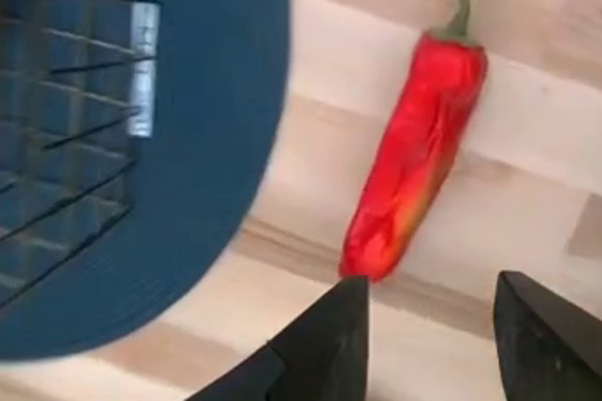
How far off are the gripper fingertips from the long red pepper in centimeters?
13 cm.
